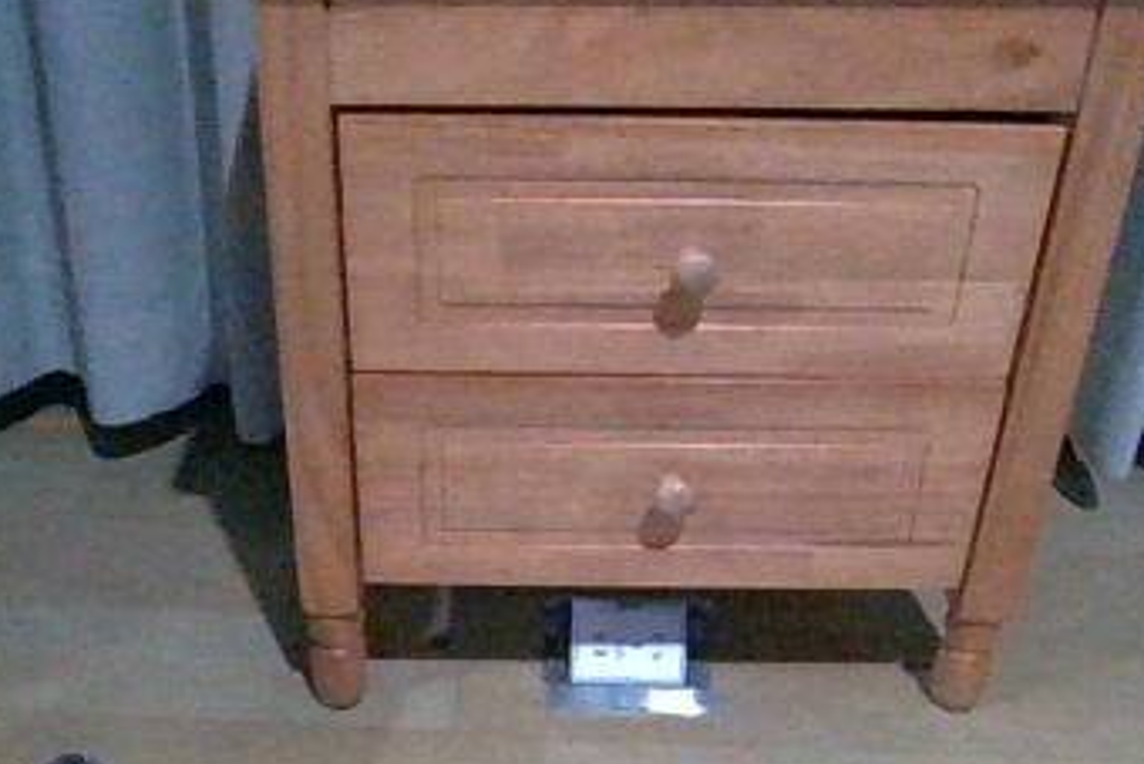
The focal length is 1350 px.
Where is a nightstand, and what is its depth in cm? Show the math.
Location: (701, 193)
Opposite edges: (275, 271), (1103, 276)
Apparent size = sqrt((1103 - 275)^2 + (276 - 271)^2) = 828 px
True size: about 43.4 cm
Depth = focal length * true size / apparent size = 1350 * 43.4 / 828 = 70.8 cm
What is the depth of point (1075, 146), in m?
0.67
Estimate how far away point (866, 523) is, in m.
0.79
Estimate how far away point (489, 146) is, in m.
0.67
